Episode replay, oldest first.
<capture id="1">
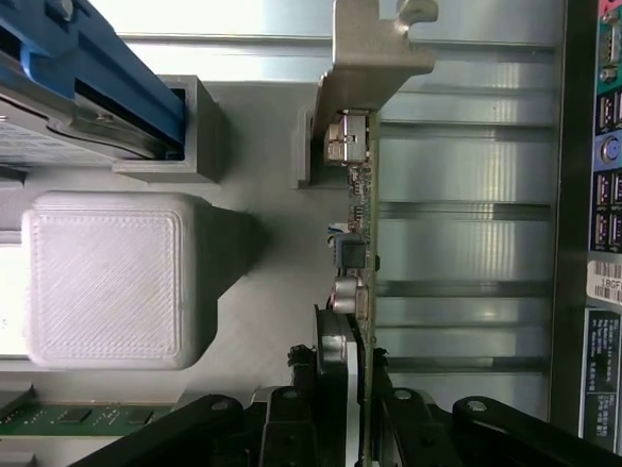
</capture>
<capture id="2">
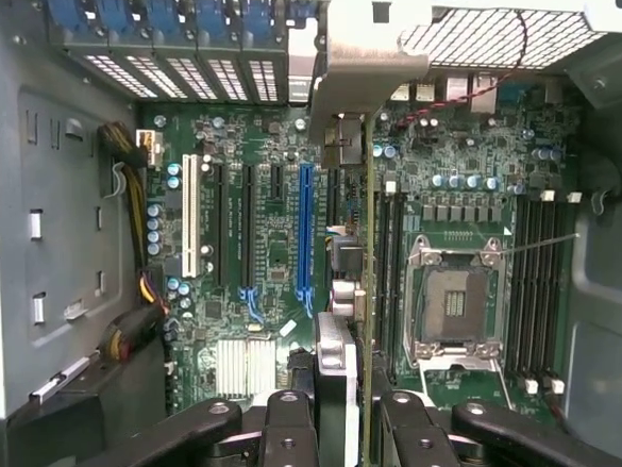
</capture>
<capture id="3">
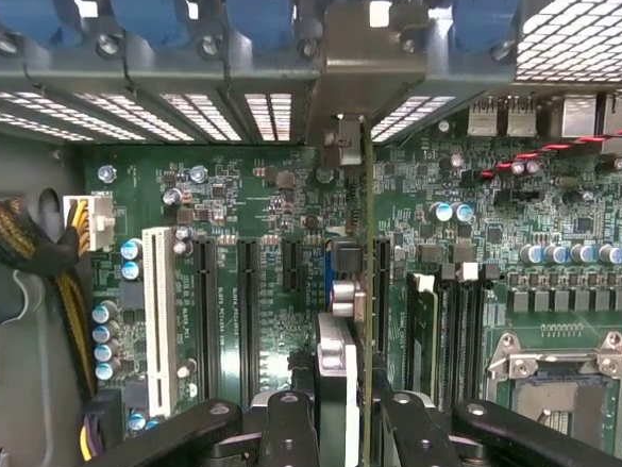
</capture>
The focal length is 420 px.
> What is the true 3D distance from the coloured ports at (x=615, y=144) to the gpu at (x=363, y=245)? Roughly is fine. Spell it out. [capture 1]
Five inches.
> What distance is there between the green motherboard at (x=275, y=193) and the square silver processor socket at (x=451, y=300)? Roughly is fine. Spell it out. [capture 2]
Six inches.
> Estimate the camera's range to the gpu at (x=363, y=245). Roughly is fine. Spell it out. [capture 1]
Five inches.
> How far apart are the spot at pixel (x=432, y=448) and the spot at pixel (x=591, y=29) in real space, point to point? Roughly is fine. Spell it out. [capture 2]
Seven inches.
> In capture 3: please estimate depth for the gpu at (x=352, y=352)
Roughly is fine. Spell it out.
Five inches.
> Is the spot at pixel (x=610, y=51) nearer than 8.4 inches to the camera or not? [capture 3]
Yes.
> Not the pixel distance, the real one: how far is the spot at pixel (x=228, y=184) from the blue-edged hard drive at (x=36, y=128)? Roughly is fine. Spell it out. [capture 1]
Four inches.
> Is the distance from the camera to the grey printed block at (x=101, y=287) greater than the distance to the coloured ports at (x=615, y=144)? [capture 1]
No.
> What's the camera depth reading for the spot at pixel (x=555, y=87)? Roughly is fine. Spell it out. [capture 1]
Eight inches.
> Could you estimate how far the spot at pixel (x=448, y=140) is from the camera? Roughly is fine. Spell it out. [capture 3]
Eight inches.
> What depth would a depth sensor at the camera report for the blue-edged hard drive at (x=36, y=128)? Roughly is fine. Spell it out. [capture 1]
Four inches.
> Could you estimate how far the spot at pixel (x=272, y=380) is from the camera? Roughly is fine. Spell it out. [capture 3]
Eight inches.
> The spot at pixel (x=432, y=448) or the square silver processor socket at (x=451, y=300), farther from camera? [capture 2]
The square silver processor socket at (x=451, y=300).
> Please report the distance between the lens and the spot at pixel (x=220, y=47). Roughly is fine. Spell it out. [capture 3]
Three inches.
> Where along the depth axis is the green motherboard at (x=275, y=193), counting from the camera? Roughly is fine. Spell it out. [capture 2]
Twelve inches.
